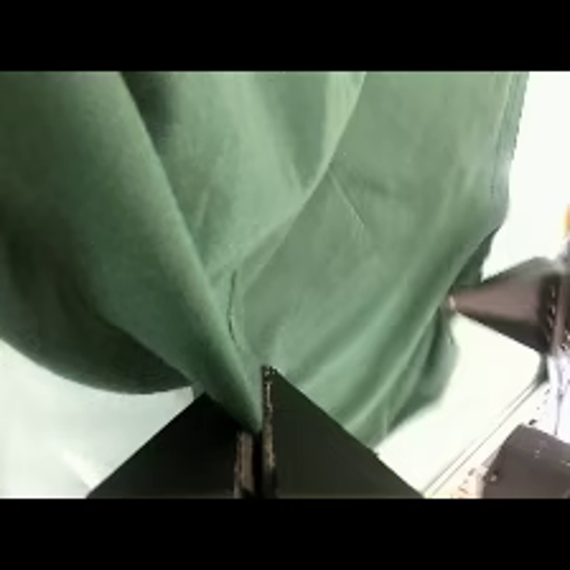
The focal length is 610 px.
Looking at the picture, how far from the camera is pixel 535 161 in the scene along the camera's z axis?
1.543 ft

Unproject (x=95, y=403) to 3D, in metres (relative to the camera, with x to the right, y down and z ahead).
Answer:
(-0.067, 0.043, 0.241)

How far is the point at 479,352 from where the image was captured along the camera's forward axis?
50.8cm

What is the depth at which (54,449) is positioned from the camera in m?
0.234

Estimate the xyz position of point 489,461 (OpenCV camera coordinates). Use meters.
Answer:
(0.223, 0.166, 0.608)

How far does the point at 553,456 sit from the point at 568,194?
0.253m

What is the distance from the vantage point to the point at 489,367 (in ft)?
1.759

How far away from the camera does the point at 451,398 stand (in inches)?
19.45

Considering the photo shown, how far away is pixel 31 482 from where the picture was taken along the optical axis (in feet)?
0.757

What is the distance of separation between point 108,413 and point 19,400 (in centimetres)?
3.9

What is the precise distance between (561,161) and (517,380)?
0.215m

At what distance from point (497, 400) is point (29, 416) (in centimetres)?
46.8

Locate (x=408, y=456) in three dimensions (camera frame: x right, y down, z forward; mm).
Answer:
(109, 124, 466)

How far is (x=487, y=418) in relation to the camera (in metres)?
0.567

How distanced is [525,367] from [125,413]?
1.554ft

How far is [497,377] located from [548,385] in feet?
0.522

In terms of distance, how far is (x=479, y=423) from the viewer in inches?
21.92

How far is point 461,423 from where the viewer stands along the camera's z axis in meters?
0.527
